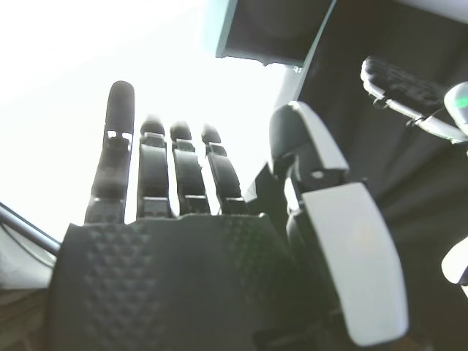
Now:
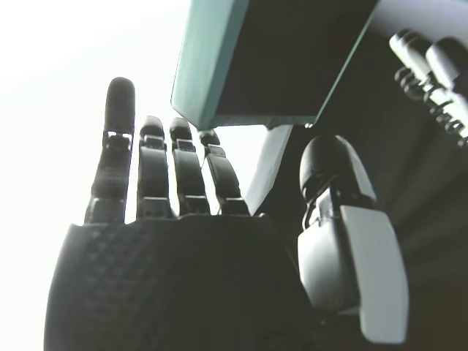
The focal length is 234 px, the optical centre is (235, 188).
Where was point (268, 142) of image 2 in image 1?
[279, 98]
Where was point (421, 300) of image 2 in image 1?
[414, 257]
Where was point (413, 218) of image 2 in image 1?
[412, 179]
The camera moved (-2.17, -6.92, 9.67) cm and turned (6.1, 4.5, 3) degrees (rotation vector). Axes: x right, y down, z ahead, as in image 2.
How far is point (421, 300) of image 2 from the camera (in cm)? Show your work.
In image 1: (414, 257)
Lens distortion: too large to triangulate
Depth ≈ 74.4 cm
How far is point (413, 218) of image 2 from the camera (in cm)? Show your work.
In image 1: (412, 179)
Lens distortion: too large to triangulate
Depth ≈ 68.0 cm
